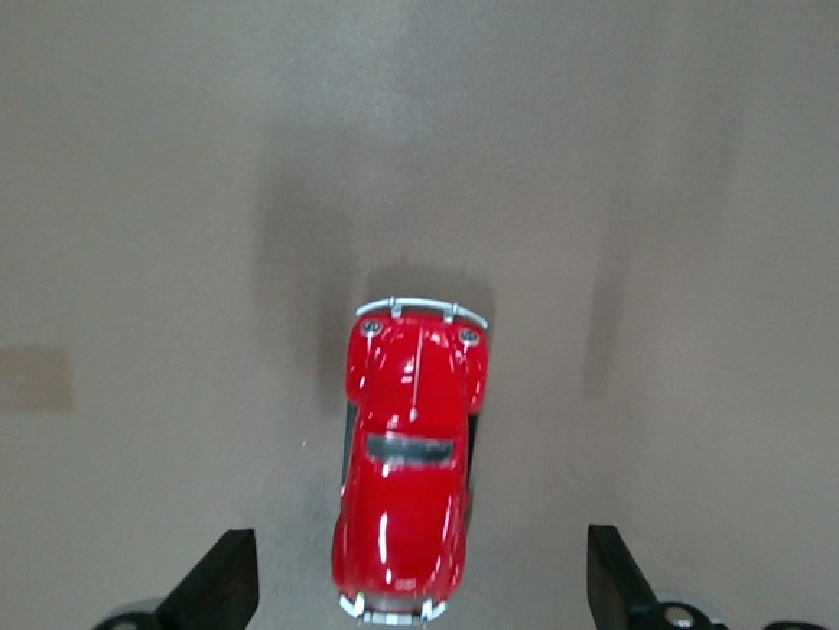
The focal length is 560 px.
How wide is the red toy car at <416, 350>, so I know how far to open the claw?
[A] 3.9 cm
[B] 8.2 cm
[A] 3.9 cm
wondering how long the red toy car at <416, 350> is
[A] 3.3 cm
[B] 11.1 cm
[C] 1.8 cm
[D] 6.1 cm
[B] 11.1 cm
